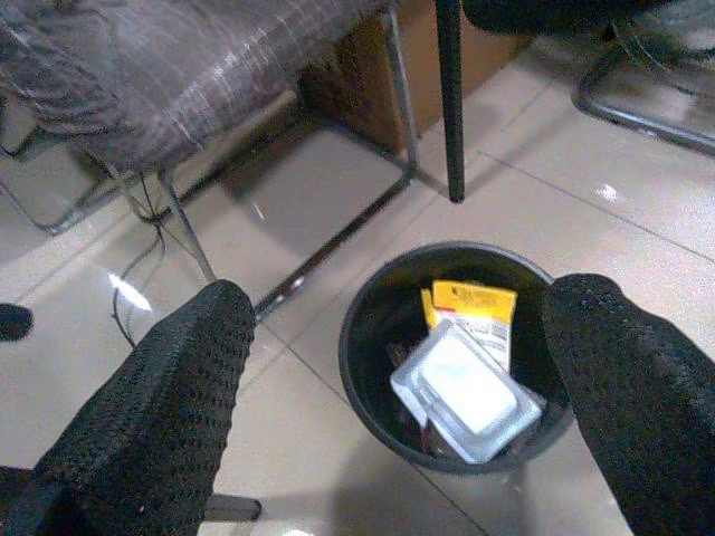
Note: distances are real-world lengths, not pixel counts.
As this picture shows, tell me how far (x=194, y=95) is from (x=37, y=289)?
2.435ft

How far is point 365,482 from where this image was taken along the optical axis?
0.685 metres

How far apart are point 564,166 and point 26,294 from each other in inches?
46.88

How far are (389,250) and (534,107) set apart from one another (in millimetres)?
479

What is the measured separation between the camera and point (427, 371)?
0.580 metres

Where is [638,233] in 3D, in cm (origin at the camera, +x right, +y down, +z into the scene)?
(50.5, -6.6, 80.1)

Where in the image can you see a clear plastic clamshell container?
(467, 391)

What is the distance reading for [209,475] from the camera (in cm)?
8.1

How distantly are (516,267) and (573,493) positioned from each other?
13.74 inches

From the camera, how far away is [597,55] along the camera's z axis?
104.5 centimetres

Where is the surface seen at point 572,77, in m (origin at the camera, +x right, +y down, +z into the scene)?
(0.496, -0.444, 1.025)

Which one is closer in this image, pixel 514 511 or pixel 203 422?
pixel 203 422

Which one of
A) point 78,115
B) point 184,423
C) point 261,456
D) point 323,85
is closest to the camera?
point 184,423

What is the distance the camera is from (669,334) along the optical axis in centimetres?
6.9

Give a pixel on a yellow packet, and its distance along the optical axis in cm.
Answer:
(474, 314), 59.6 cm

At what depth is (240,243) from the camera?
96.5cm

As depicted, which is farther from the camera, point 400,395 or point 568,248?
point 568,248

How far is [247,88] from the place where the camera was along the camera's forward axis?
56.4 centimetres

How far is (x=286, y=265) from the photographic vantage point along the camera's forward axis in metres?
0.913
